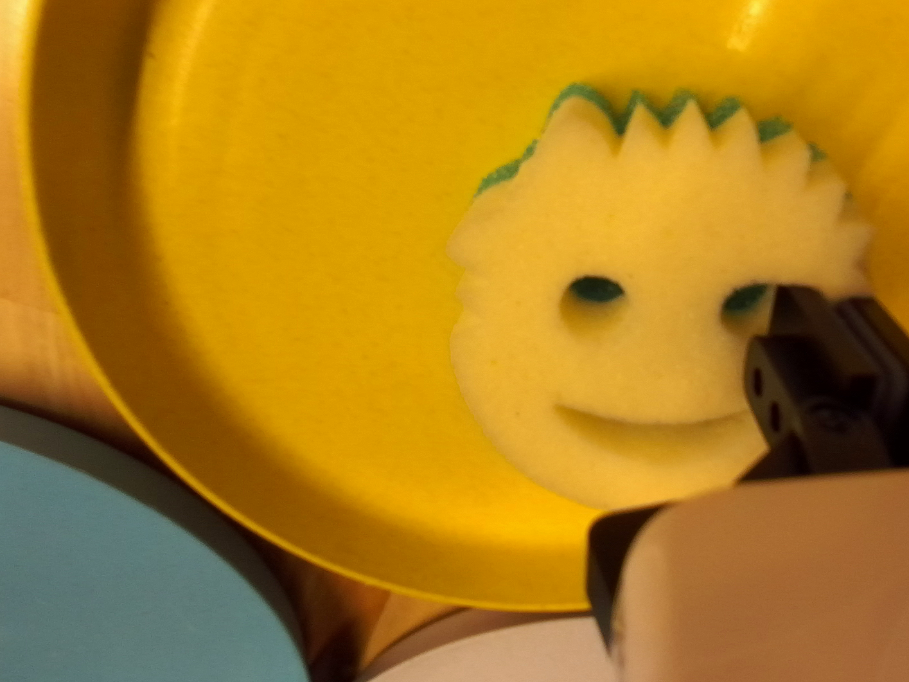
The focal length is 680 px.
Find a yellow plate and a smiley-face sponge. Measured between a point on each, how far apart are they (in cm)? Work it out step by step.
Yellow plate: pixel (305, 296), depth ≈ 19.0 cm
Smiley-face sponge: pixel (652, 353), depth ≈ 15.5 cm
Offset across the image ≈ 9.2 cm
Depth offset = 19.0 - 15.5 = 3.5 cm
Total distance = √(offset across the image² + depth offset²) = √(9.2² + 3.5²) = 9.8 cm
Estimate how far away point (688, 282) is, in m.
0.15
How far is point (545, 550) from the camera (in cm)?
23.9
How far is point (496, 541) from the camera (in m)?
0.24
